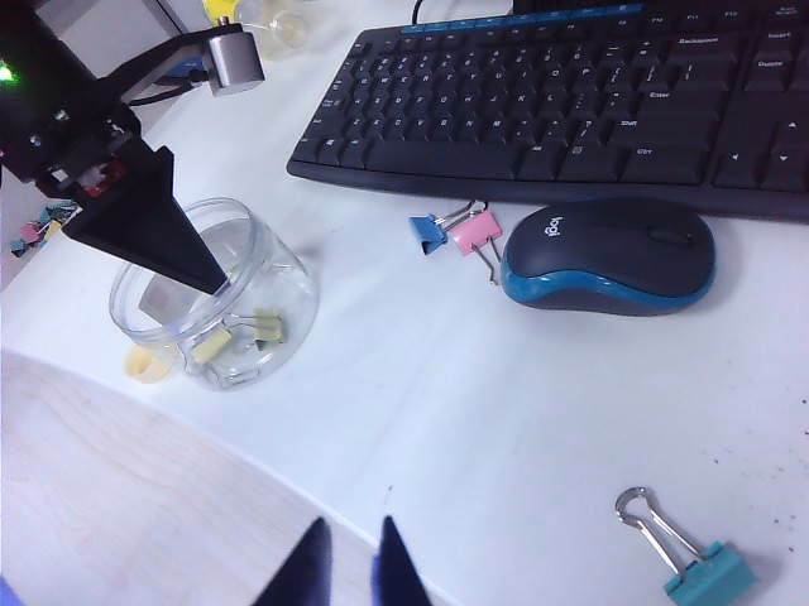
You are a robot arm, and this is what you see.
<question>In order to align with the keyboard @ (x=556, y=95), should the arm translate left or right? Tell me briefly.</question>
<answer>The keyboard @ (x=556, y=95)? right.</answer>
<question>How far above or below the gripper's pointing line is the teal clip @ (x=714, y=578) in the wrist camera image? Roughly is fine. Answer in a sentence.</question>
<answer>Go 10 cm down.</answer>
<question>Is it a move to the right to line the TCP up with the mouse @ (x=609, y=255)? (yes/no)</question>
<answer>yes</answer>
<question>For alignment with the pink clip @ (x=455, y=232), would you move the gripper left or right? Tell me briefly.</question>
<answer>Right, I think.</answer>
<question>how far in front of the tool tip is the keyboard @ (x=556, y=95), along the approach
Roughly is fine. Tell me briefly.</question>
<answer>Around 29 cm forward.</answer>
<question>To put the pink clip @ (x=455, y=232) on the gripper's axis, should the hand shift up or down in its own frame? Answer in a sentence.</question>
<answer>The gripper should go down.</answer>
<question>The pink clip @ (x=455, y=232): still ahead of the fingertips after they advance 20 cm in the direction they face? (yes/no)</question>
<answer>yes</answer>
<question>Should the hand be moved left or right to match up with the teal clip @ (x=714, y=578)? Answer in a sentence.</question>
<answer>For the teal clip @ (x=714, y=578), it's right.</answer>
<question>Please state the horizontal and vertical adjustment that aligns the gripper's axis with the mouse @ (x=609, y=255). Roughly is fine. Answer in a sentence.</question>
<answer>You'd move 9 cm right and 4 cm down.</answer>
